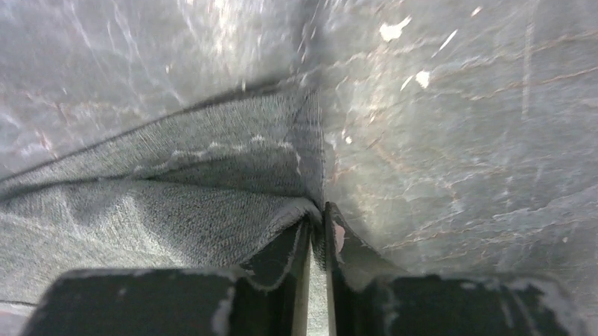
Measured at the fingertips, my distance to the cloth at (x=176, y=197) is 7 cm.
